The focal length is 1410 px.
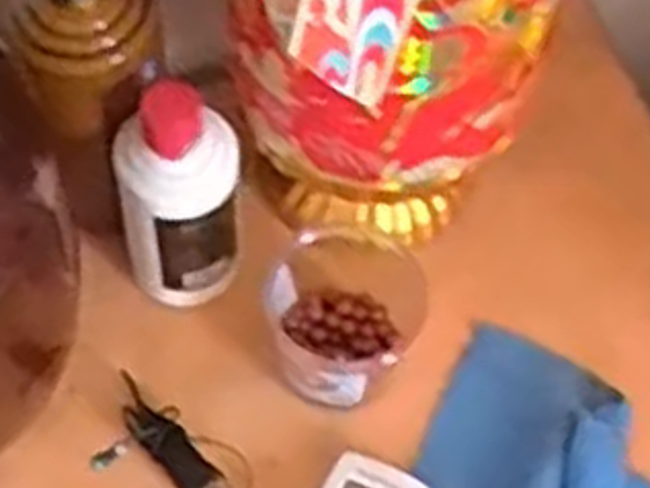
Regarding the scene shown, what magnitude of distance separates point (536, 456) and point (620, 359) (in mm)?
79

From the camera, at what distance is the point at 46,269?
661 mm

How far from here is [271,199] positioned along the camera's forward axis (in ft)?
2.657

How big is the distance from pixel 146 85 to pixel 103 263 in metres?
0.130

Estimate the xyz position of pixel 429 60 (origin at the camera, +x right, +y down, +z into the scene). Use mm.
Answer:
(45, -79, 621)

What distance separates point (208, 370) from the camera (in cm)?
76.7

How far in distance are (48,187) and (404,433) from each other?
239 mm

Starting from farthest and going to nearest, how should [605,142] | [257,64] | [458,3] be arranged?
[605,142] > [257,64] > [458,3]

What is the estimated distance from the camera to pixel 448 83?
0.636 m

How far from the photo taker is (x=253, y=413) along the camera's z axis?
75.7cm

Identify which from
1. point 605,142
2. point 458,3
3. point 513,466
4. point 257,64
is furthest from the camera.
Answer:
point 605,142

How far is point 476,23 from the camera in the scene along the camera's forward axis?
61.2 cm

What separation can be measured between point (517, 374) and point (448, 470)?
0.069 meters

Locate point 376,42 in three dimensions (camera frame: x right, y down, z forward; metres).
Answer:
(0.020, -0.081, 0.576)

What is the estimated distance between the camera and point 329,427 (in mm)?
752

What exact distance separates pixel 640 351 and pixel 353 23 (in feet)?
1.008

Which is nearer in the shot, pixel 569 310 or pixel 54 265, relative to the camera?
pixel 54 265

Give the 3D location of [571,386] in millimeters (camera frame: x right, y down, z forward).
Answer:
(130, 76, 763)

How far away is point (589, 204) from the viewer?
0.808 m

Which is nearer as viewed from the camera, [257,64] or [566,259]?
[257,64]

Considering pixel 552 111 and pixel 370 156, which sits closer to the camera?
pixel 370 156

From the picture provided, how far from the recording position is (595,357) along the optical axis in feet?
2.575

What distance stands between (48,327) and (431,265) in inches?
8.93
